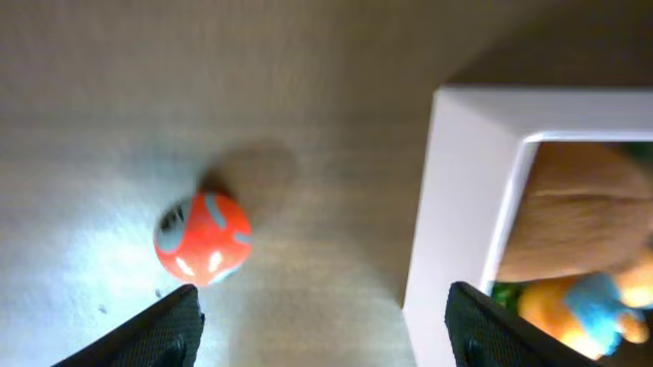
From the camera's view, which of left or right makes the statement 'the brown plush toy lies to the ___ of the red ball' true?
right
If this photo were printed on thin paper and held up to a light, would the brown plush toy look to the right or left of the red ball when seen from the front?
right
